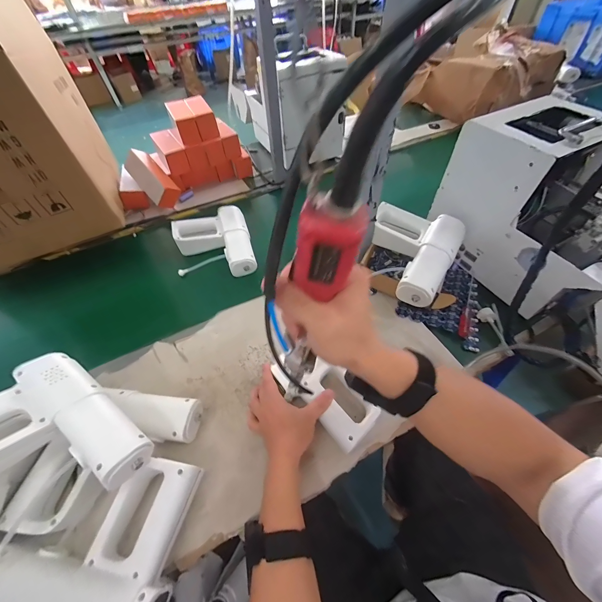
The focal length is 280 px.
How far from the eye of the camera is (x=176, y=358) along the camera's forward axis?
0.53 metres

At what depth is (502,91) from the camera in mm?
940

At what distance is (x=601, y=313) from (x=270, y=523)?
1.829ft

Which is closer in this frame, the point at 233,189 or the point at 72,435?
the point at 72,435

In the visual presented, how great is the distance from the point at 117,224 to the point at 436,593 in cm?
98.0

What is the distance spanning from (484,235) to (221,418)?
1.974 ft

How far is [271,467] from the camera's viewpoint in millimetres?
368

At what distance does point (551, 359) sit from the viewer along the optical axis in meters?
0.46

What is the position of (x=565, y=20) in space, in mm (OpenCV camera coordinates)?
(1208, -1281, 1271)

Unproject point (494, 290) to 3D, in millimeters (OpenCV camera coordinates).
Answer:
(408, -22, 585)

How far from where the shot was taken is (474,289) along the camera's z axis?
1.940ft

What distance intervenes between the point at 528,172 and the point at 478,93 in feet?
2.69

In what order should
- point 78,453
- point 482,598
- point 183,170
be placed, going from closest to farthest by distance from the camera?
point 78,453 < point 482,598 < point 183,170

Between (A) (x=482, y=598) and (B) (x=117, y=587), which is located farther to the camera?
(A) (x=482, y=598)

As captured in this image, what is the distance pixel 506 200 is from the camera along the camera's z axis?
48.9cm

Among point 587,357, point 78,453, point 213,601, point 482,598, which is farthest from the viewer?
point 213,601

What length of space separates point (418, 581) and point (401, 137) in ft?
4.27

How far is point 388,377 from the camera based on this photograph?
249 mm

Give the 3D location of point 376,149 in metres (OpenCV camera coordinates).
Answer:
(0.122, -0.246, 0.450)

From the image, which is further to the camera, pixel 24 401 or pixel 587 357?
pixel 587 357

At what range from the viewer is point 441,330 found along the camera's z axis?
21.43 inches

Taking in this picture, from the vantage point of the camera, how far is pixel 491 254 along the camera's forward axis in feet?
1.84

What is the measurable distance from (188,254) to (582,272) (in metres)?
0.79
